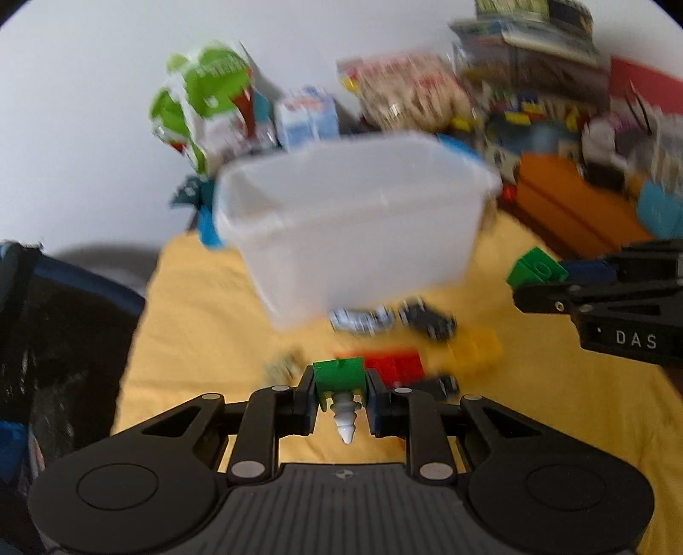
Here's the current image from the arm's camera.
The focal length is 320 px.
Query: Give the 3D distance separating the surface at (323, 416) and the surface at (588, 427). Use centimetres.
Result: 24.7 centimeters.
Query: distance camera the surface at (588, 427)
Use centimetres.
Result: 21.0 centimeters.
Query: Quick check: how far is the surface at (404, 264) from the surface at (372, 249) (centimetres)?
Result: 4.6 centimeters.
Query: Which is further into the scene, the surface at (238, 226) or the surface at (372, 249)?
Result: The surface at (372, 249).
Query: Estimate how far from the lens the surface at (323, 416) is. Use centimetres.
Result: 26.2 centimeters.
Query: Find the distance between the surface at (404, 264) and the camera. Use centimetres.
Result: 32.3 centimeters.
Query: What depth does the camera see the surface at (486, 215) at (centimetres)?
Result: 43.7 centimeters.
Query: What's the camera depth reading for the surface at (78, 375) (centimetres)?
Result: 45.9 centimeters.
